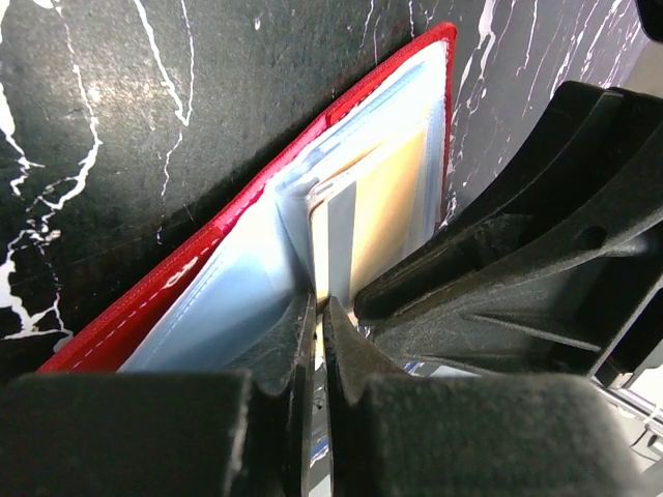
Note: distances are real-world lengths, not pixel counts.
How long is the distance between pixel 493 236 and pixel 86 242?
135 millimetres

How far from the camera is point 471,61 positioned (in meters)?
0.164

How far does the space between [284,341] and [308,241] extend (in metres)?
0.033

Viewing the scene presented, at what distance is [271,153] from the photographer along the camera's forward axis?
0.356 feet

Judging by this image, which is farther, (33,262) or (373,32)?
(373,32)

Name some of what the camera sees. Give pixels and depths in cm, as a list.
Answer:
- credit card (378, 206): 13.9 cm
- card holder (156, 300): 9.5 cm

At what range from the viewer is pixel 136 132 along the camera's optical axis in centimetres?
7.9

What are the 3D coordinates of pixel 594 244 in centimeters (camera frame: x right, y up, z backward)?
(8.2, 0.2, -12.2)

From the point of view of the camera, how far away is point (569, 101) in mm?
148

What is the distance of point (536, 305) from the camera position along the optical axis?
0.470 feet

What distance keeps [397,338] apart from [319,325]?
2.9 centimetres

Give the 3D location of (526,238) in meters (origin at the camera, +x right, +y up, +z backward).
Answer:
(0.080, 0.005, -0.159)

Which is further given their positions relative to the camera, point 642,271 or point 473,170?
point 473,170

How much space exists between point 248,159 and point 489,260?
0.340 feet

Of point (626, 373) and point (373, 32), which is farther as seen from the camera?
point (626, 373)

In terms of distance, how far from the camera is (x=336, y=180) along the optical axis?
0.115 meters

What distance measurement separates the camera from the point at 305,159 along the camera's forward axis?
11.0cm

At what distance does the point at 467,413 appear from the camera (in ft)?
0.105
